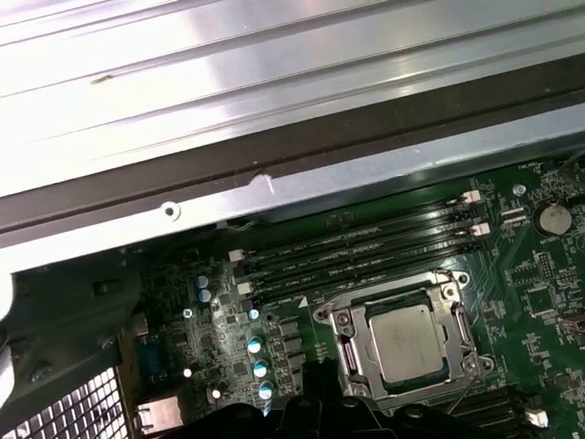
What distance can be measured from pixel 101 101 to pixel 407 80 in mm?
228

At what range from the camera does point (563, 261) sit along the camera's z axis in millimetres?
232

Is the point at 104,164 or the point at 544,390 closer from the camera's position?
the point at 544,390

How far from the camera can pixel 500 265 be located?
23.3cm

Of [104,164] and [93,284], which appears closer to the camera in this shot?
[93,284]

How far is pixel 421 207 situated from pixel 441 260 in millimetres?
36

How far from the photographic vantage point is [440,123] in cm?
8.7

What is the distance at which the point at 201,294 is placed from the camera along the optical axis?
0.225 m

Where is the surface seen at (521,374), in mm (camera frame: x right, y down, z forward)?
(146, 95, 227)

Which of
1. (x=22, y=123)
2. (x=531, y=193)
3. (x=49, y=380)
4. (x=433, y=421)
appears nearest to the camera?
(x=433, y=421)

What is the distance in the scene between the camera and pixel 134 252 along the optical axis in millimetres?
182

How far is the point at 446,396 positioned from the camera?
0.225 meters

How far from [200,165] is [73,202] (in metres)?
0.032

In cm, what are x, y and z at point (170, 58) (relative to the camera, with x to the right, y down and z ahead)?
(-9.0, -12.4, 26.8)

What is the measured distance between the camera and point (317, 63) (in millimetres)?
267

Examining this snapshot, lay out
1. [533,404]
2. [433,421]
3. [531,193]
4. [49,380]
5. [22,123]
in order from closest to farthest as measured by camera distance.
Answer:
[433,421]
[49,380]
[533,404]
[531,193]
[22,123]

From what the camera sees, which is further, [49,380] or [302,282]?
[302,282]

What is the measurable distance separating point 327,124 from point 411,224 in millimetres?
164

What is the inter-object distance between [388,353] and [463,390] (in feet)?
0.178

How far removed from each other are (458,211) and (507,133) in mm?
152

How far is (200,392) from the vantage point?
0.228m

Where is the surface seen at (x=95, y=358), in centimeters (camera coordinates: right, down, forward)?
(-9.8, 6.7, 18.0)

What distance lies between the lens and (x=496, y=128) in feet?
0.287
